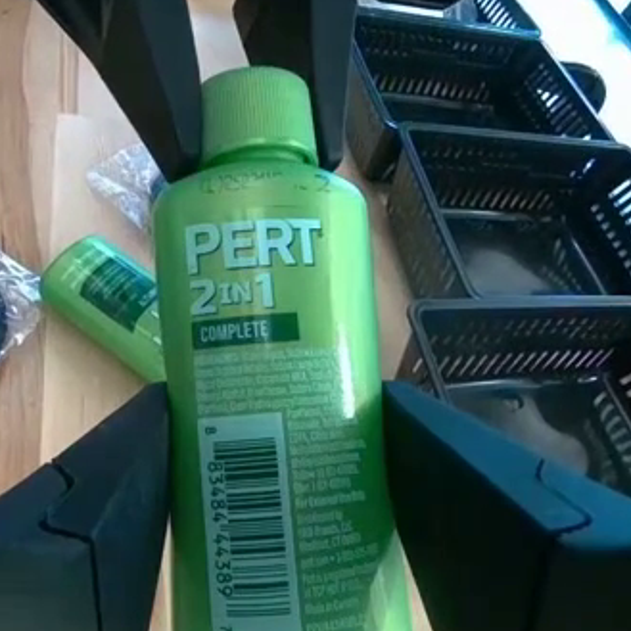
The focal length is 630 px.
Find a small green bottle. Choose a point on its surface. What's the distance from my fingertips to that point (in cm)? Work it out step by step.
Where the fingertips would meet: pixel (286, 403), depth ≈ 10.9 cm
Small green bottle: pixel (100, 288), depth ≈ 25.8 cm
Ahead = object depth - fingertip depth = 25.8 - 10.9 = 14.9 cm
Right of the fingertips ≈ -6.2 cm
Down from the fingertips ≈ -2.2 cm
Straight-line distance = sqrt(ahead^2 + right^2 + down^2) = sqrt(14.9^2 + (-6.2)^2 + (-2.2)^2) = 16.3 cm
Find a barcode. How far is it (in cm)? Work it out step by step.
Pixel: (248, 534)
Edges: (206, 531), (290, 524)
Size in the image = sqrt((290 - 206)^2 + (531 - 524)^2) = 84 px
Real size ≈ 1.2 cm
Depth = focal length * real size / size in the image = 630 * 1.2 / 84 = 9.0 cm
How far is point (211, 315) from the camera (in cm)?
9.5
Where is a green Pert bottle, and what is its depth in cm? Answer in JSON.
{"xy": [286, 545], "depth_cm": 8.8}
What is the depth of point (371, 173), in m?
0.364
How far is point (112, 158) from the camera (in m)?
0.336
